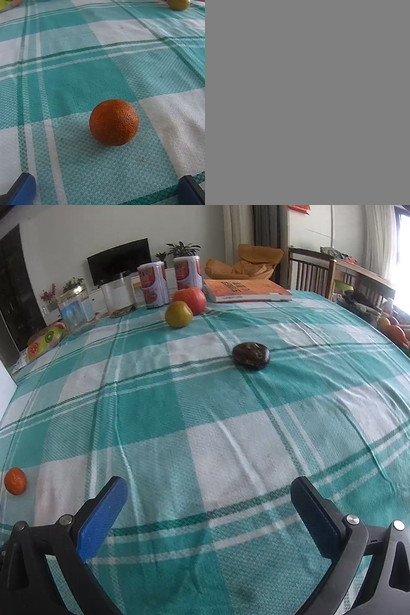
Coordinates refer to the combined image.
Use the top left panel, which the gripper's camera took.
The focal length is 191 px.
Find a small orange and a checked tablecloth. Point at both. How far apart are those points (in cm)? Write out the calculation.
Small orange: at (114, 122), depth ≈ 11.5 cm
Checked tablecloth: at (185, 118), depth ≈ 14.7 cm
Difference across the image ≈ 6.0 cm
Depth difference = 14.7 - 11.5 = 3.2 cm
Distance = √(difference across the image² + depth difference²) = √(6.0² + 3.2²) = 6.8 cm
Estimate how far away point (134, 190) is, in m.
0.114
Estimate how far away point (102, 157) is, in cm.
12.7
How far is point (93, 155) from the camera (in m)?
0.128
